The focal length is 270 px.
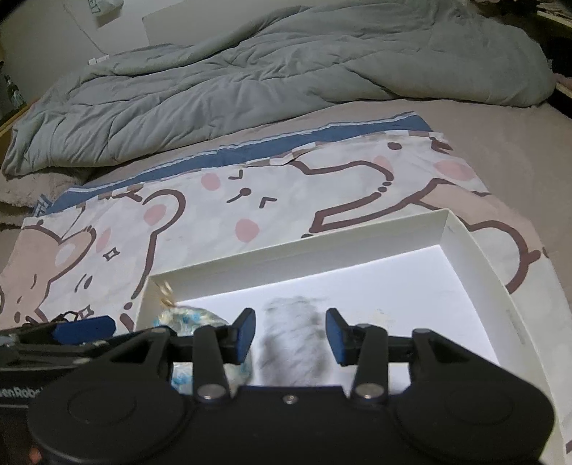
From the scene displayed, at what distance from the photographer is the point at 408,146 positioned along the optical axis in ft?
1.252

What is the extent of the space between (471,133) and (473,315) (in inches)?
16.16

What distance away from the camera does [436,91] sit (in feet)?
1.757

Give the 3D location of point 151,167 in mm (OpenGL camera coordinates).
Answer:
(-294, 146, -530)

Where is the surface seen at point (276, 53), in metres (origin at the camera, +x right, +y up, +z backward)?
(-0.027, 0.478, -0.606)

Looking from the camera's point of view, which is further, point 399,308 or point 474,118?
point 474,118

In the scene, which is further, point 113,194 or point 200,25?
point 200,25

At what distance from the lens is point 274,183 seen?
39.0cm

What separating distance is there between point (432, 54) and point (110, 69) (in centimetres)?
99.9

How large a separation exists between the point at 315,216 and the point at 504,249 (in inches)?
8.96

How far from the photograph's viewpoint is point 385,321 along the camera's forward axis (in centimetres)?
21.9

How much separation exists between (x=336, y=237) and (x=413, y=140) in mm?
265

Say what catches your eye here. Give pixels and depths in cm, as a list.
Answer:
- white box (464, 242): 21.4 cm
- floral pouch (186, 318): 21.9 cm

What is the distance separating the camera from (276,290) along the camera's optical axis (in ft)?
0.865

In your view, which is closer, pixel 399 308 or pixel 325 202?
pixel 399 308

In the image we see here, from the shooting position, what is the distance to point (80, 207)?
1.496ft

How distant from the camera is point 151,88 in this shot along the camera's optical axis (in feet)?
2.055

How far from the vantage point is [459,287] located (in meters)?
0.224
